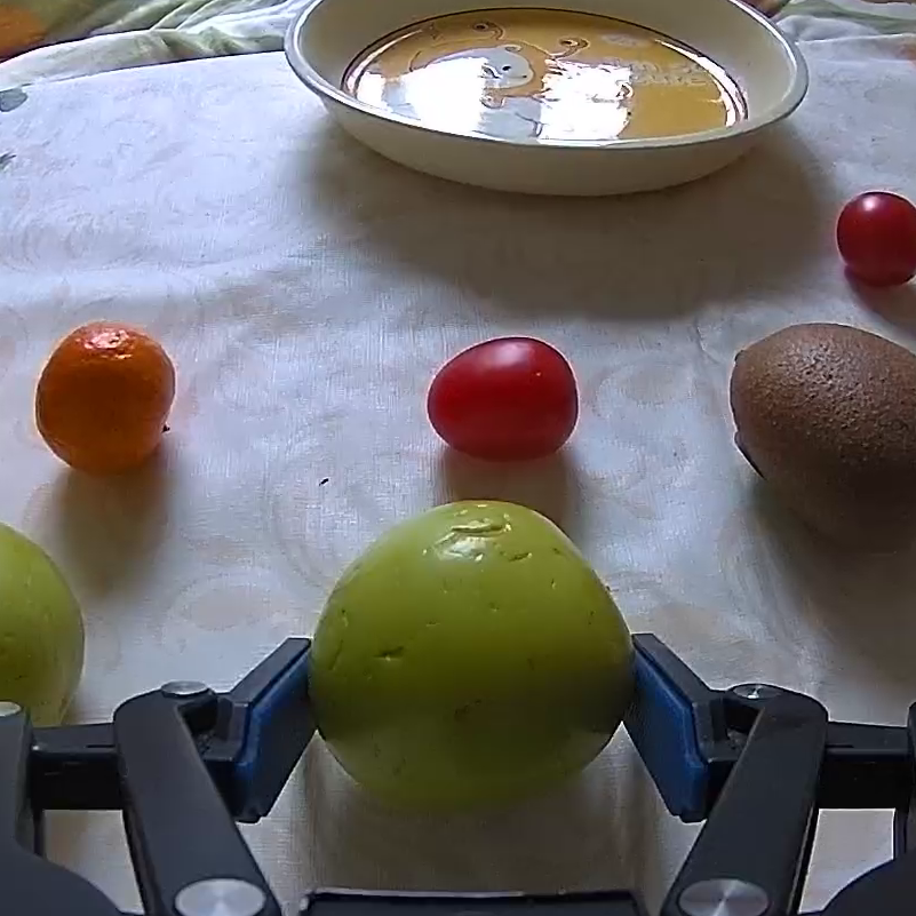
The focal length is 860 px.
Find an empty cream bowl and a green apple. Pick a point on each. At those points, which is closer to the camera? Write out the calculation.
Empty cream bowl: pixel (771, 60), depth ≈ 29.7 cm
Green apple: pixel (470, 648), depth ≈ 11.5 cm
Comparison: 11.5 < 29.7
Answer: green apple
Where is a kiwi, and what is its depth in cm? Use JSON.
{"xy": [853, 428], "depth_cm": 16.5}
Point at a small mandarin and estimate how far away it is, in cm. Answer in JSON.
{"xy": [104, 397], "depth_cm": 18.0}
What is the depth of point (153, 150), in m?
0.297
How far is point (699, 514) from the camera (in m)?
0.193
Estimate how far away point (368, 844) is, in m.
0.145
